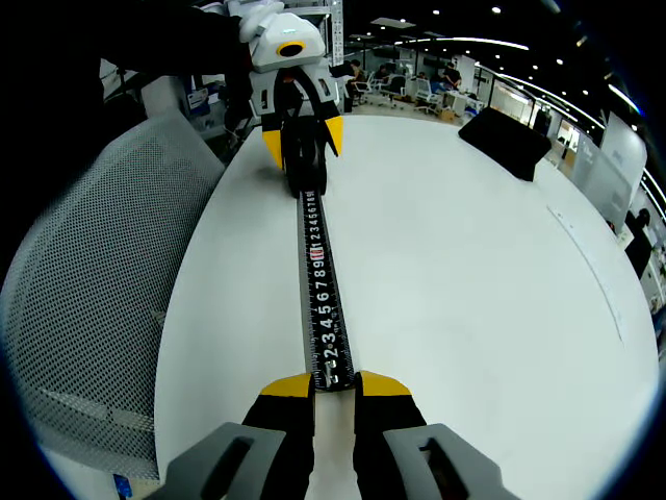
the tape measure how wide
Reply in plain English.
Width-wise, the tape measure comes in at 28mm.
